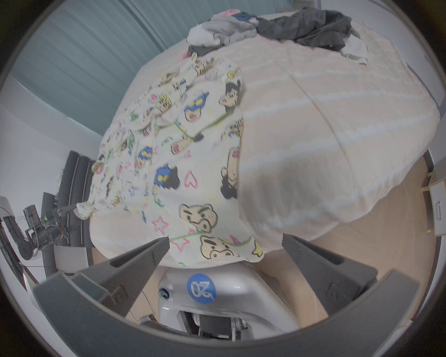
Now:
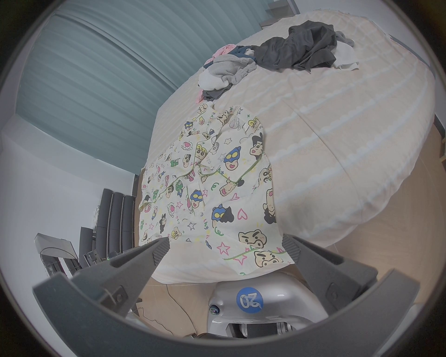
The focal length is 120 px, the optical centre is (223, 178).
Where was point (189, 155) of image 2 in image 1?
[152, 107]
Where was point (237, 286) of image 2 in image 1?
[188, 271]
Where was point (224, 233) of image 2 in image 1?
[165, 204]
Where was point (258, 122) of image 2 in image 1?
[238, 71]
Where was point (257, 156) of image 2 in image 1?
[228, 108]
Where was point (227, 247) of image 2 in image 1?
[165, 224]
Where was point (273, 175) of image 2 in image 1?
[244, 132]
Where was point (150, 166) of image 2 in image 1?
[113, 122]
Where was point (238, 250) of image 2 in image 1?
[178, 230]
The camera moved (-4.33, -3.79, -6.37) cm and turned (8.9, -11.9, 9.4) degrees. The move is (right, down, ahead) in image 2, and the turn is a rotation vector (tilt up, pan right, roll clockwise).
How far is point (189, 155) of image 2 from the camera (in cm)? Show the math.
Match in image 1: (152, 107)
Lens distortion: too large to triangulate
Depth ~ 39.1 cm
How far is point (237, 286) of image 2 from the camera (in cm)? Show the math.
Match in image 1: (188, 271)
Lens distortion: too large to triangulate
Depth ~ 33.6 cm
